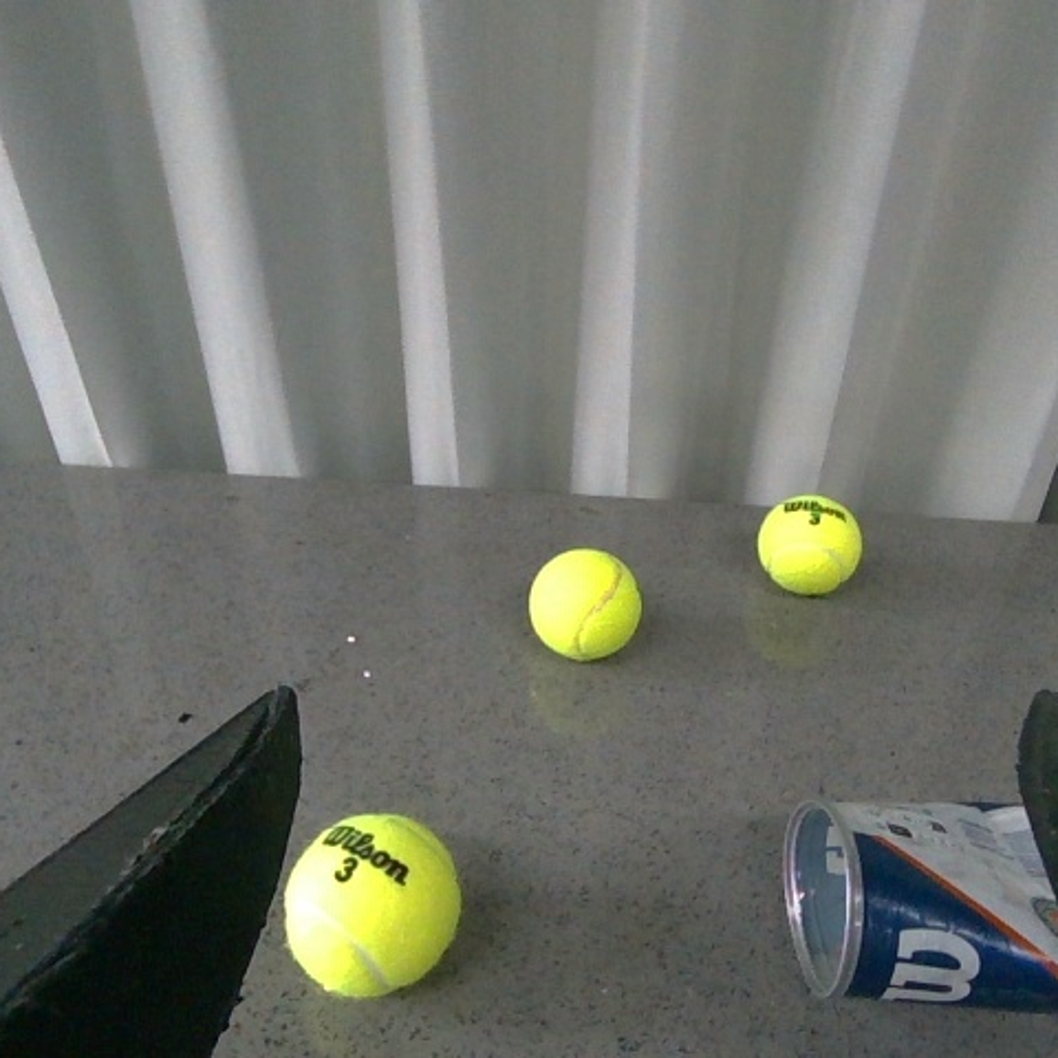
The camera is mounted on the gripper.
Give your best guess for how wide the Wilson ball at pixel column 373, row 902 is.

6.7 cm or so.

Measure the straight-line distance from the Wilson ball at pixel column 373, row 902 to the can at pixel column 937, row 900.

Around 20.1 cm.

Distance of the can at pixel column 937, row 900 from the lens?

30.8 cm or so.

